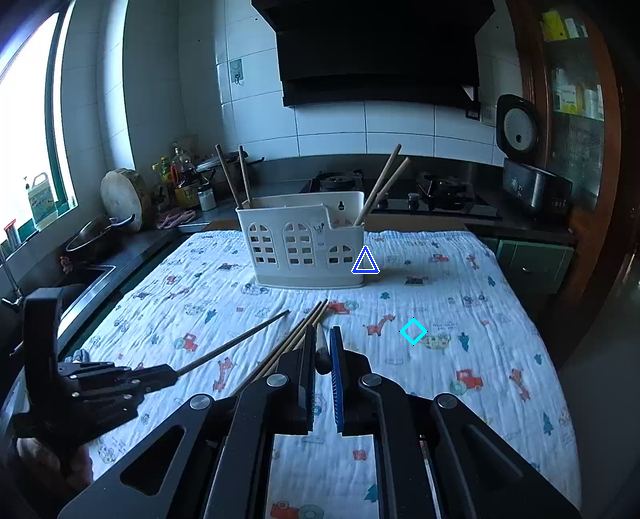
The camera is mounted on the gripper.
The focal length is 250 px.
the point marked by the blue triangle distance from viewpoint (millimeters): 469
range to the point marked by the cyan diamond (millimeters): 304
